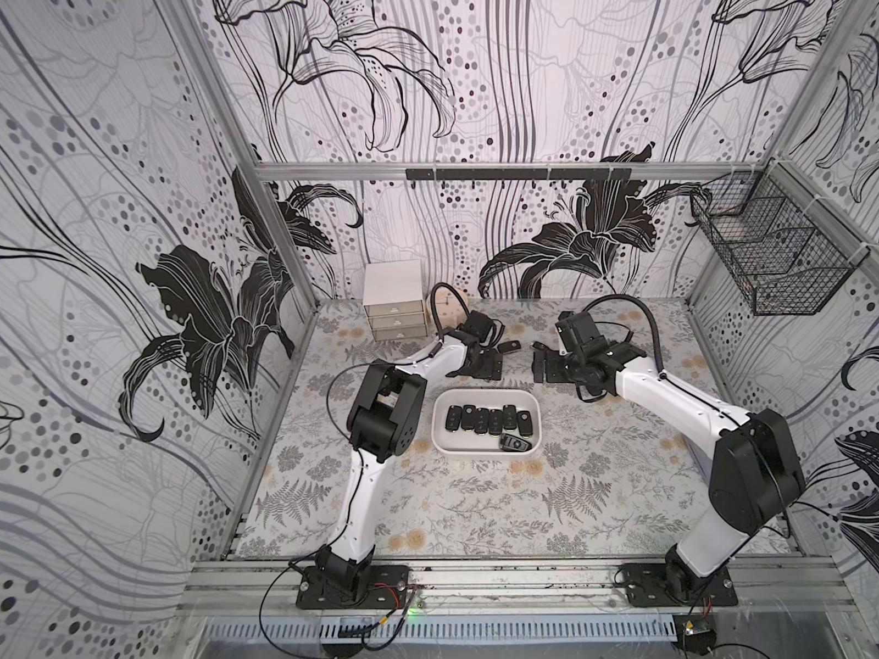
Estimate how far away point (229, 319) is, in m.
0.873
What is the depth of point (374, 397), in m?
0.607
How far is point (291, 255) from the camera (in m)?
1.106
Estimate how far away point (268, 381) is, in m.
1.038
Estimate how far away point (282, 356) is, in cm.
110.8
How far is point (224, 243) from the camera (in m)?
0.856
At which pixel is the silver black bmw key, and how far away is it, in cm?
(507, 441), 92.6 cm
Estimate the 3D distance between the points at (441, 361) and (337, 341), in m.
0.556
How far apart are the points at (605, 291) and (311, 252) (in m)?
0.876
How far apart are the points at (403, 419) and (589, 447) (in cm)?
51.7
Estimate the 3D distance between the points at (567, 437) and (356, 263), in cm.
75.6
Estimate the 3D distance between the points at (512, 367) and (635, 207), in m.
0.527
